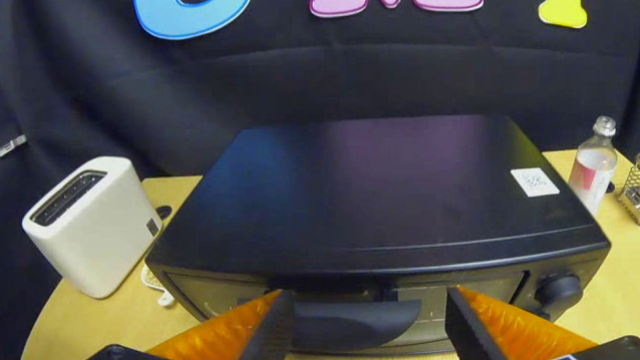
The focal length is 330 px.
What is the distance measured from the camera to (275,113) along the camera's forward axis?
742mm

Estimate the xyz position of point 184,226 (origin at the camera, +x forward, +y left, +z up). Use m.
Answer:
(0.238, 0.106, -0.041)

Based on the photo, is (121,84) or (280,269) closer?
(280,269)

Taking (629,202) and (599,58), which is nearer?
(629,202)

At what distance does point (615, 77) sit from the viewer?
23.05 inches

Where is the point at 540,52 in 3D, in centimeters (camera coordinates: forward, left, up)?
(58.8, -50.6, 34.3)

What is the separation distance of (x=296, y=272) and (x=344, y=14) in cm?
61.1

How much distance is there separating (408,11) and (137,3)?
0.626 meters

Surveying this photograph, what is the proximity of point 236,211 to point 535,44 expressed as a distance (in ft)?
2.467

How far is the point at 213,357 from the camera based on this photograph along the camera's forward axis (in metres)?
0.091

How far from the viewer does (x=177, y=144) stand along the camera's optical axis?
80.3 cm

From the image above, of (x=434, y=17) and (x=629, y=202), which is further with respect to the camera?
(x=434, y=17)

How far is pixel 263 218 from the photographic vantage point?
234 millimetres

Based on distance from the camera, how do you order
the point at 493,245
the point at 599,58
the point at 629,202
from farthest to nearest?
the point at 599,58
the point at 629,202
the point at 493,245

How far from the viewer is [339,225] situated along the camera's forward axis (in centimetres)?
21.6

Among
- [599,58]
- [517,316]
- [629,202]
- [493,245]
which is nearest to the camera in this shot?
[517,316]

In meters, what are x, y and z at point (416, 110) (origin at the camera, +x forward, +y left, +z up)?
(0.712, -0.219, 0.182)

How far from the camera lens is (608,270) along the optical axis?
0.283m

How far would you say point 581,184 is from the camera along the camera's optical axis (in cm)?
35.1

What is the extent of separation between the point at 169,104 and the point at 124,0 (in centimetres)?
33.7

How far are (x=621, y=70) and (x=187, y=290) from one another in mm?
1077

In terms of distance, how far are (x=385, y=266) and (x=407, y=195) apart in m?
0.075

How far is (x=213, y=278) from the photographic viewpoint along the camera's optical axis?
0.651 feet
